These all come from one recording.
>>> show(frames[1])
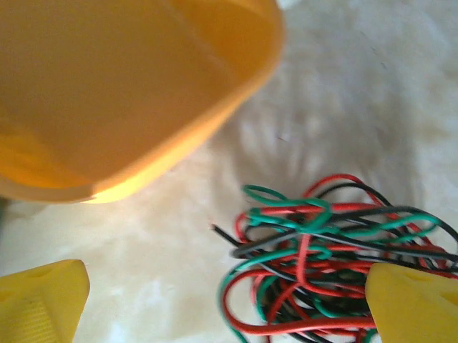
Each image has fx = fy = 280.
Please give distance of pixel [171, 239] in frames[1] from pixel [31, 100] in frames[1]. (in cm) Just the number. 12.2
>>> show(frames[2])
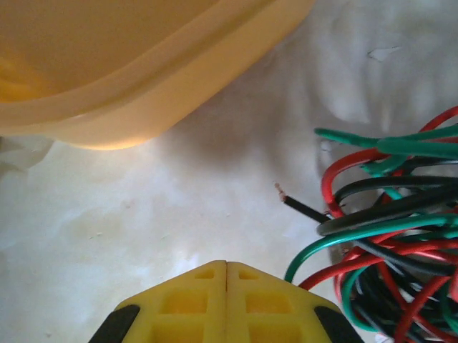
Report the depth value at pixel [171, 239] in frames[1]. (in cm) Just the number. 16.7
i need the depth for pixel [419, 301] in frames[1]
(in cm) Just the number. 7.0
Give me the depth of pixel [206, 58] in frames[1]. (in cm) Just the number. 20.2
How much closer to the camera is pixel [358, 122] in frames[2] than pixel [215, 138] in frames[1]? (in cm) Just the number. 6.4
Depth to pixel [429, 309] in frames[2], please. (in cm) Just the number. 10.2
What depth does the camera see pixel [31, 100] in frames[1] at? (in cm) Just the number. 17.3
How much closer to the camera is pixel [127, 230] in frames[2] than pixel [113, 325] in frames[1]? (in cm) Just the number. 3.5
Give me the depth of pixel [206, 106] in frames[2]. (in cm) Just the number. 12.5
